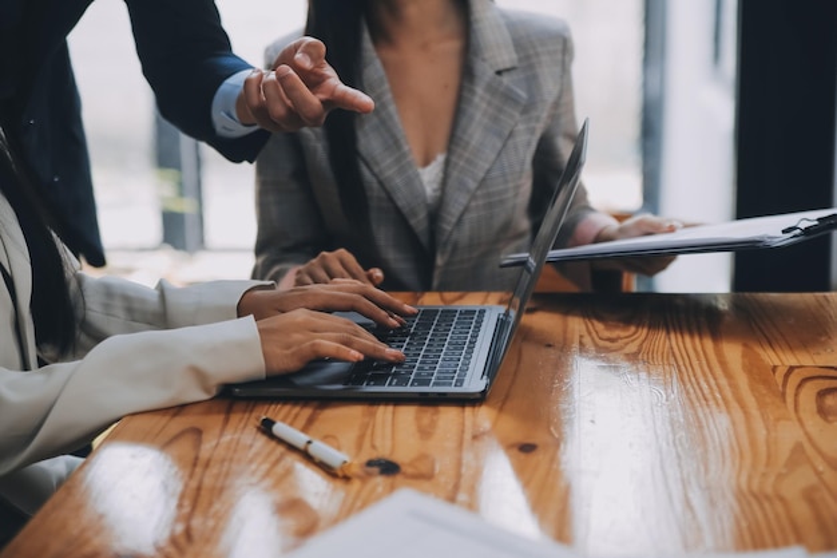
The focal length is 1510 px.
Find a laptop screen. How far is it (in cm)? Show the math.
Location: (542, 242)
Opposite edges: (491, 376), (587, 119)
Size in the image = √((587 − 491)² + (376 − 119)²) = 274 px
Real size ≈ 22.6 cm
Depth = focal length × real size ÷ size in the image = 1510 × 22.6 ÷ 274 = 124.5 cm
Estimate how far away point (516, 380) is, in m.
1.182
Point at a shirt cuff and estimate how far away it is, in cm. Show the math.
Location: (227, 107)
Opposite edges: (229, 138), (233, 74)
Size in the image = √((233 − 229)² + (138 − 74)²) = 64 px
Real size ≈ 6.6 cm
Depth = focal length × real size ÷ size in the image = 1510 × 6.6 ÷ 64 = 155.7 cm
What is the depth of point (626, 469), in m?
1.013
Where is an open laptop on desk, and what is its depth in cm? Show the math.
Location: (436, 335)
Opposite edges: (235, 396), (583, 163)
Size in the image = √((583 − 235)² + (396 − 163)²) = 419 px
Real size ≈ 33.3 cm
Depth = focal length × real size ÷ size in the image = 1510 × 33.3 ÷ 419 = 120.0 cm
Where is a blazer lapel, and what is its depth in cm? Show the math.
Location: (389, 146)
Opposite edges: (365, 28), (429, 250)
Size in the image = √((429 − 365)² + (250 − 28)²) = 231 px
Real size ≈ 26.1 cm
Depth = focal length × real size ÷ size in the image = 1510 × 26.1 ÷ 231 = 170.6 cm
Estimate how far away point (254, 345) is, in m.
1.157
